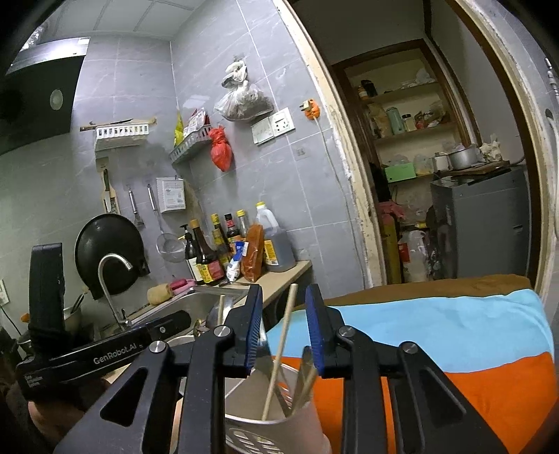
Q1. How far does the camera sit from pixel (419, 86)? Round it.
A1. Approx. 119 centimeters

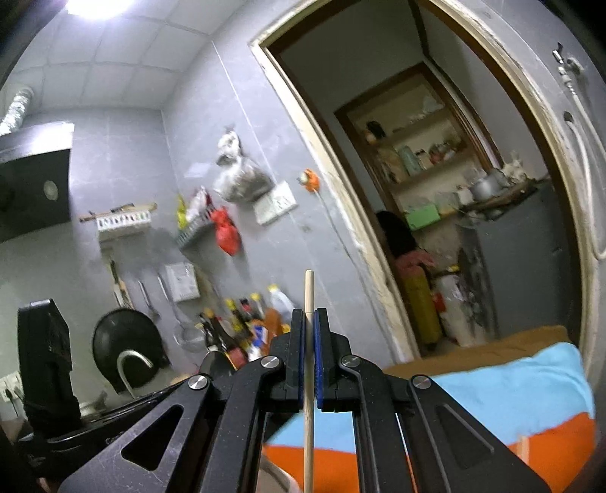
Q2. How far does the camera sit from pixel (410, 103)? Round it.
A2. Approx. 152 centimeters

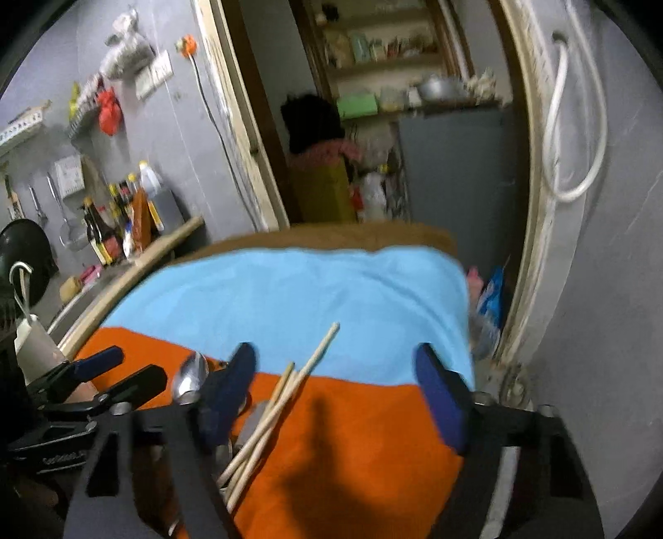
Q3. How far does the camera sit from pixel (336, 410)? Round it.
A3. Approx. 15 centimeters

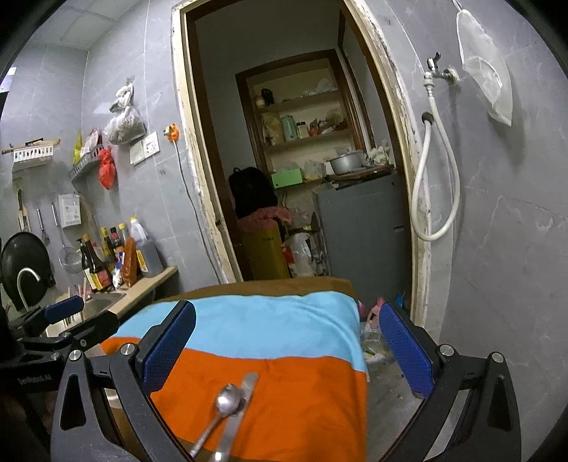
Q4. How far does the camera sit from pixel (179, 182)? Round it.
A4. Approx. 72 centimeters

